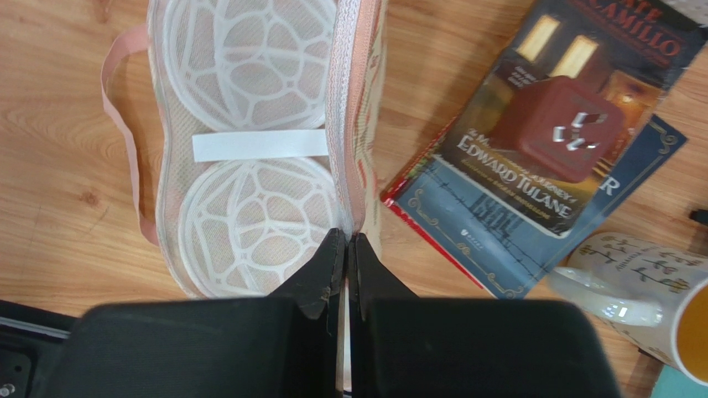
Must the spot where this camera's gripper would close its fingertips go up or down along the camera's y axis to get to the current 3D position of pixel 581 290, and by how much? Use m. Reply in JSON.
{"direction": "down", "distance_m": 0.055}

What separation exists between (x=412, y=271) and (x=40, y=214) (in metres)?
0.35

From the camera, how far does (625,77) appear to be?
0.28 meters

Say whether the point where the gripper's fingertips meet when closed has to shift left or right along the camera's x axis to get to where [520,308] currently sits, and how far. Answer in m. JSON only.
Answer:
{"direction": "right", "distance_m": 0.017}

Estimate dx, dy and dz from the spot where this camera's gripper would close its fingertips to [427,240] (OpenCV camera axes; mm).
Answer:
(72, 22, 178)

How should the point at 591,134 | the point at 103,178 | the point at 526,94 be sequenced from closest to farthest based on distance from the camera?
1. the point at 591,134
2. the point at 526,94
3. the point at 103,178

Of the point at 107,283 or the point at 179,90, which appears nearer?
the point at 179,90

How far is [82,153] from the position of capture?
0.32 meters

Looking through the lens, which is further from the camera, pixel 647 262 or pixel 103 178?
pixel 103 178

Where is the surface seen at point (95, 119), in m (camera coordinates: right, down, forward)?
(-0.226, -0.070, 0.314)

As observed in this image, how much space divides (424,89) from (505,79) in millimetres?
71

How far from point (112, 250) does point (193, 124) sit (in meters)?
0.14

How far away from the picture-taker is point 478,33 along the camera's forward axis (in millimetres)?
323

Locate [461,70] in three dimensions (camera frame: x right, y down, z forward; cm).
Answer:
(10.3, -11.7, 32.7)

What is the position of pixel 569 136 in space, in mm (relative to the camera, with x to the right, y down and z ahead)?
(143, -40, 231)

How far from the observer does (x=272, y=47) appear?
31.0 cm

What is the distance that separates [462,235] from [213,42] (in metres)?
0.27

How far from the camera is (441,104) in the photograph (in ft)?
1.08

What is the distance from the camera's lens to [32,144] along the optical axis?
12.34 inches

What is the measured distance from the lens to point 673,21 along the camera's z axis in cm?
27.9

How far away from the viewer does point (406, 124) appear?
33.0cm

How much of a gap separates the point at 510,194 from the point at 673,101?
0.21 metres

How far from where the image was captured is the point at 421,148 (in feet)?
1.10

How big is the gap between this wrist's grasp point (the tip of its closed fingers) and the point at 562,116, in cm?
17.5

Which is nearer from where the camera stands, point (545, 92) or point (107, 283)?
point (545, 92)

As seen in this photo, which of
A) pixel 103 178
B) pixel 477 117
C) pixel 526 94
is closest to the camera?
pixel 526 94

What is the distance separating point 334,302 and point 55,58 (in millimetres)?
367
